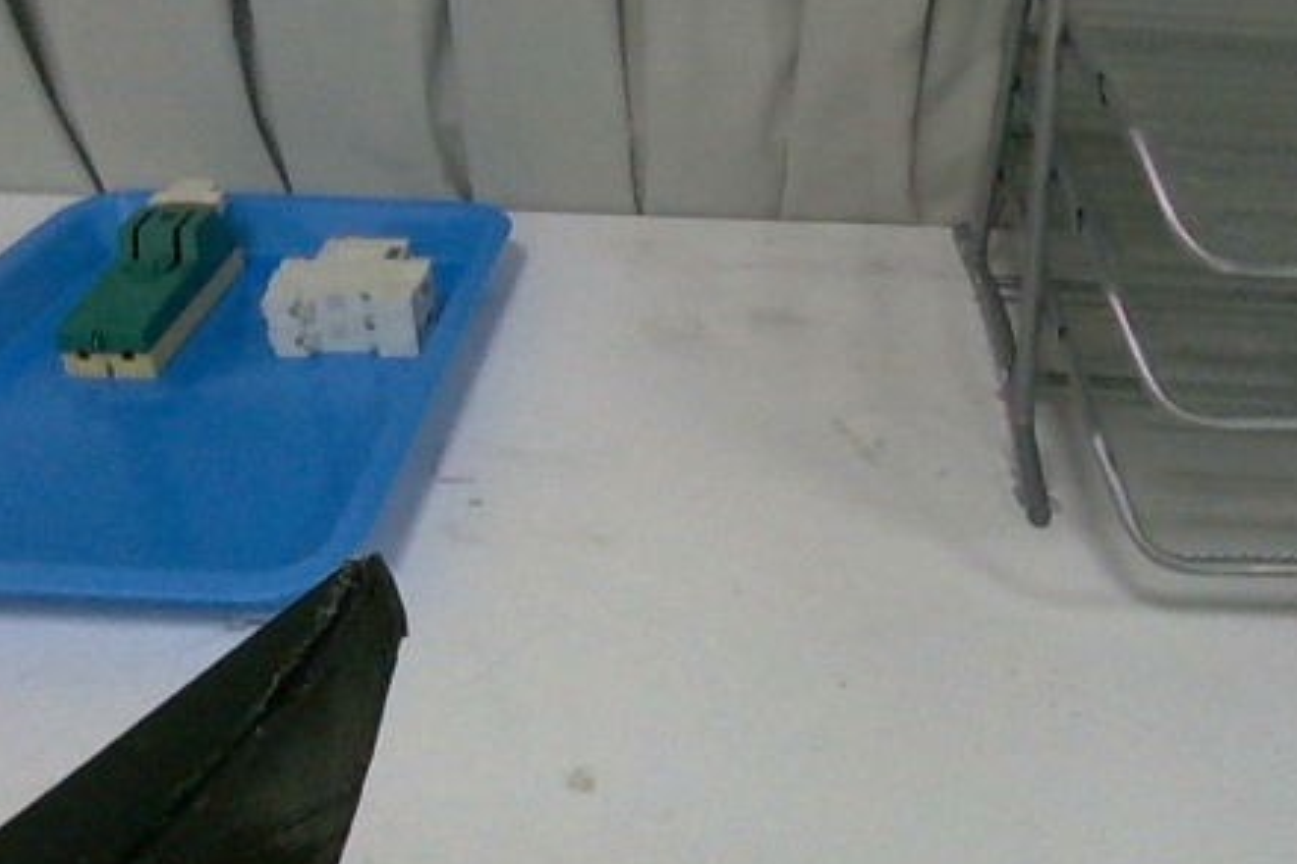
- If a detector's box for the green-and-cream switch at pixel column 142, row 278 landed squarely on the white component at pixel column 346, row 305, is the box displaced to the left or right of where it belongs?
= right
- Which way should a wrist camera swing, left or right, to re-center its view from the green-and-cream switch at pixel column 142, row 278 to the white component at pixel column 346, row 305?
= right
